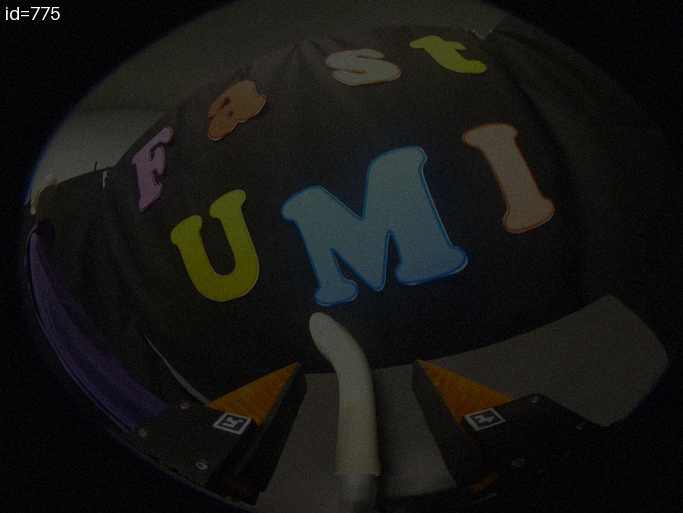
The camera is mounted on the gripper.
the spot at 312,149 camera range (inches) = 19.2
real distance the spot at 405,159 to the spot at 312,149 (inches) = 8.4
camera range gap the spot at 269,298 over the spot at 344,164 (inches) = 4.6
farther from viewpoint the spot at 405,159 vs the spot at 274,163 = spot at 274,163
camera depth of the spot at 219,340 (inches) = 25.3
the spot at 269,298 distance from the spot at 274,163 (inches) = 15.6
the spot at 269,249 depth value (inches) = 22.3
